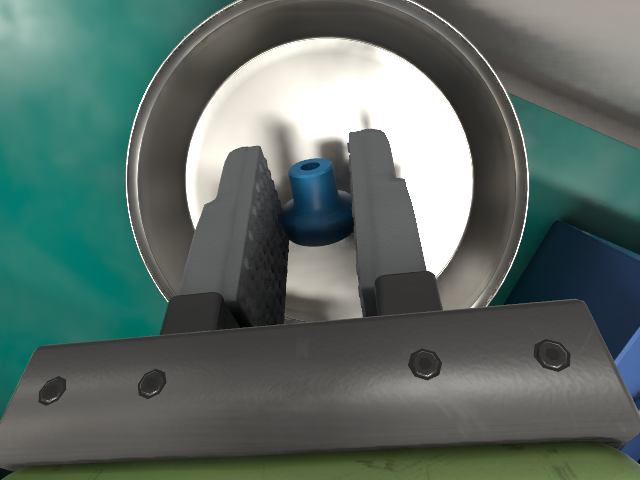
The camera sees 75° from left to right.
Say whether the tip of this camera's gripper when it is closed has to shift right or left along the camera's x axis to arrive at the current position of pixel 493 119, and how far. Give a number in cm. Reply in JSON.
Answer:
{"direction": "right", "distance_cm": 6.3}

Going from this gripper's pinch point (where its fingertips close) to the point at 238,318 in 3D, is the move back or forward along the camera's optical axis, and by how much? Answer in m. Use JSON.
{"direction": "back", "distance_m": 0.041}

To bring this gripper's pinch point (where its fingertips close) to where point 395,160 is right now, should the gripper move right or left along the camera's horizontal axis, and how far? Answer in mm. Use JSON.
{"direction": "right", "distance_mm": 33}

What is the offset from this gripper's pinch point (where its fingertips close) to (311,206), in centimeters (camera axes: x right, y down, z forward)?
(-0.1, 0.7, -0.8)

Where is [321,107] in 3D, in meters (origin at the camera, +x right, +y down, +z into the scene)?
(0.001, -0.055, 0.173)

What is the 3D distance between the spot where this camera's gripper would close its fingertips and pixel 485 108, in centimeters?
7.0

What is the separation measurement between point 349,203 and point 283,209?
21 millimetres

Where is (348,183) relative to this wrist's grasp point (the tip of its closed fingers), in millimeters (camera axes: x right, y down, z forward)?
(14, -8, 51)

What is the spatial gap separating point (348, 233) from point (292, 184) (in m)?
0.022

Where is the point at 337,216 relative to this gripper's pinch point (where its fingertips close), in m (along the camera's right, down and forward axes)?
(0.007, 0.010, -0.008)

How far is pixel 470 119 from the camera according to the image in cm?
16.2

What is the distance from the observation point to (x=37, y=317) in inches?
9.03

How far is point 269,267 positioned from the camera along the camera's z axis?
11.3cm

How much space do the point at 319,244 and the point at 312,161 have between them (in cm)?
2.6

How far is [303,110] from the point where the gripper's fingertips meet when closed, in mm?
58

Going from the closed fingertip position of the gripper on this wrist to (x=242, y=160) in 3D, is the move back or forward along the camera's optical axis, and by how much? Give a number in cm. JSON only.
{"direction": "back", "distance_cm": 1.7}

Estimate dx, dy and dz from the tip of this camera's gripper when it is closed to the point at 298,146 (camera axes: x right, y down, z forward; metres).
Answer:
(-0.008, -0.024, 0.048)

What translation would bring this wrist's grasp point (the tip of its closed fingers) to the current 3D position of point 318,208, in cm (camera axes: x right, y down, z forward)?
(0.1, 0.7, -0.8)

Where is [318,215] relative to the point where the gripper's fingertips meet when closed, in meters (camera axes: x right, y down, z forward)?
(0.001, 0.009, -0.008)

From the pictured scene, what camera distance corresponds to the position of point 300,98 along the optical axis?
0.173 meters
